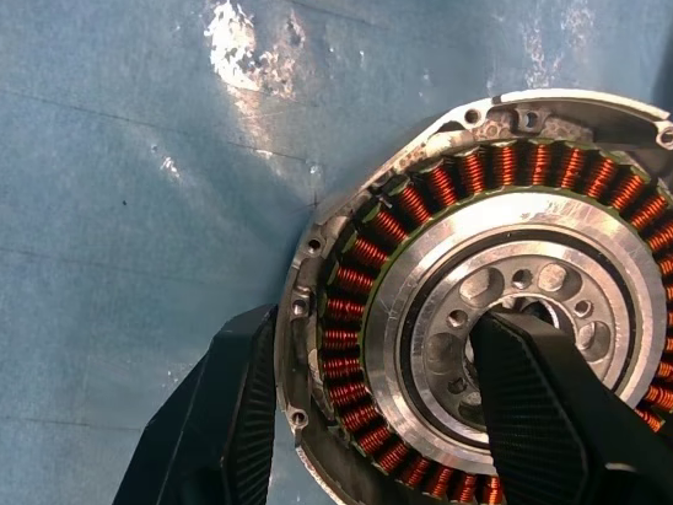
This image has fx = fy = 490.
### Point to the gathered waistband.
not found

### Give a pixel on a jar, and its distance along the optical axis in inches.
not visible

### The spot at column 73, row 198 — depth?
4.2in

### At which pixel can you see the motor housing, and how far away, in inches?
column 436, row 291, 3.8in

